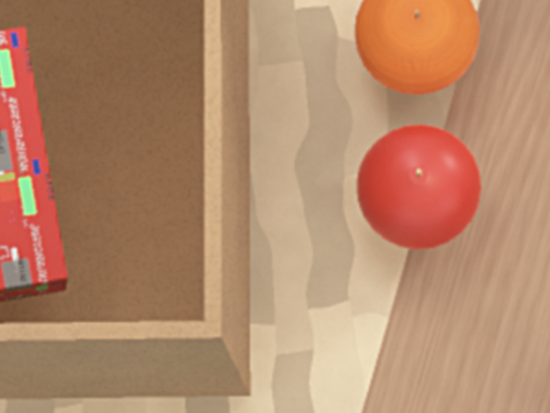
Question: how far away is the spot at (523,380) from the camera in this shot
Roughly is fine.
Answer: That's 1.4 meters.

Question: Estimate depth: the spot at (439,76). Roughly is fine.
Answer: Its depth is about 1.4 meters.

Question: What distance is the spot at (19,180) from the camera at? Roughly is fine.
Answer: About 1.3 meters from the camera.

Question: Taking 2 meters as the threshold, is the spot at (49,223) beyond it from the camera?
Answer: No

Question: Distance of the spot at (167,300) from the lens? Roughly is fine.
Answer: Maybe 1.4 meters.

Question: Give me the depth of the spot at (13,4). Roughly is fine.
Answer: About 1.5 meters.

